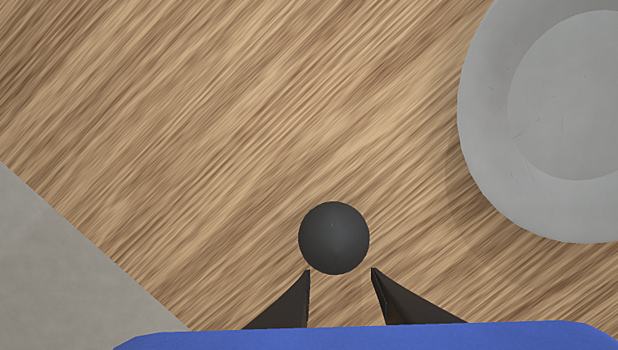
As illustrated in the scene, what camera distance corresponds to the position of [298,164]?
9.15 inches

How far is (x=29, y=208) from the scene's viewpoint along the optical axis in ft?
3.79

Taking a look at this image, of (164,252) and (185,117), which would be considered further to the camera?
(164,252)

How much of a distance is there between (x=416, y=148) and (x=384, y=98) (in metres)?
0.05

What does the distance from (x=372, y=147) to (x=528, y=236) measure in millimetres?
165

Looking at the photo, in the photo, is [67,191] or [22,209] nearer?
[67,191]

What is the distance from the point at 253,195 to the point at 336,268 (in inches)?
3.82

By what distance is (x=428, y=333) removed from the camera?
0.228 feet

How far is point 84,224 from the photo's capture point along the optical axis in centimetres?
25.1

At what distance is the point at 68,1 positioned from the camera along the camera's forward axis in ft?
0.71

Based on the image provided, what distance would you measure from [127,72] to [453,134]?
0.27 metres

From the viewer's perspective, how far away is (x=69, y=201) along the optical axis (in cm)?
24.7

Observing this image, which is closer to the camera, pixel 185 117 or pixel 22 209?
pixel 185 117

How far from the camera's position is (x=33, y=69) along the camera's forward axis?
0.749 feet

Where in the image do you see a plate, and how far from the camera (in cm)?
(567, 108), 21.0 cm

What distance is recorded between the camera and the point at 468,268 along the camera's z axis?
0.24 meters

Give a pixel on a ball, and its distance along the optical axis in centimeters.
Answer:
(333, 238), 18.6 centimeters

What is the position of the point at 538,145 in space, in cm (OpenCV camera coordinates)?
(19.3, -2.5, 21.7)

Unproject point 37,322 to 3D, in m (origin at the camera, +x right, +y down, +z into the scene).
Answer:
(-1.191, 0.649, 1.253)
